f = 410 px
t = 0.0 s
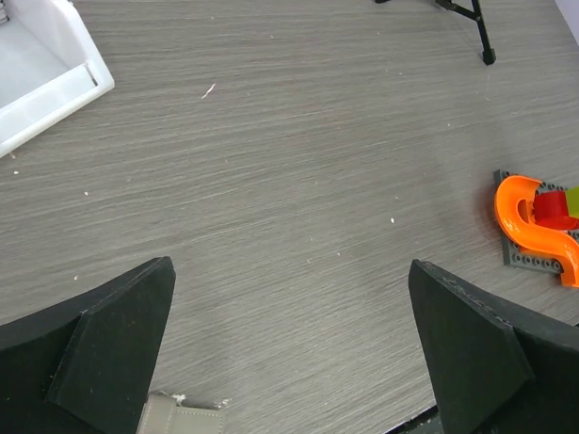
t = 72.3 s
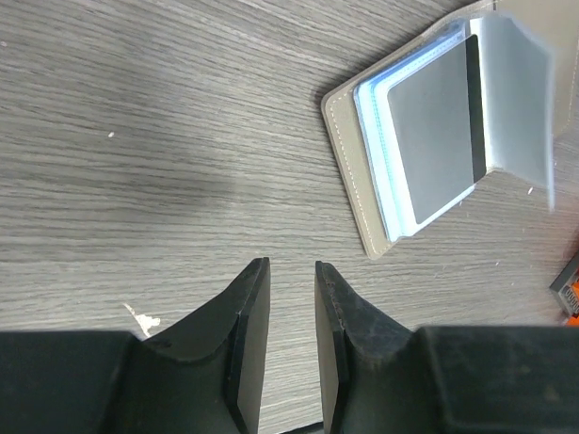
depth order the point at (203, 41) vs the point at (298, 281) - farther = The point at (298, 281)
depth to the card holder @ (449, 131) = 206 mm
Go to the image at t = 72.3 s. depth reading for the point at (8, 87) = 118 mm
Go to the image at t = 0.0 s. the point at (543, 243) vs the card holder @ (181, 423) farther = The point at (543, 243)
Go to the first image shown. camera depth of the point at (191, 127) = 403 mm
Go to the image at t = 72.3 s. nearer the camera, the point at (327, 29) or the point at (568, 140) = The point at (327, 29)
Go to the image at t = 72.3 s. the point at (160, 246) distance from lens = 164 mm
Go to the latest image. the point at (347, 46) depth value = 168 mm
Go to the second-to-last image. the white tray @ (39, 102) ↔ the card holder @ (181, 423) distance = 277 mm
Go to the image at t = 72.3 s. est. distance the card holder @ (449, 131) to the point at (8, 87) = 186 mm
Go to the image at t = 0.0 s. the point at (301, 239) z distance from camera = 407 mm
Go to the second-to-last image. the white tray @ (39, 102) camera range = 321 mm
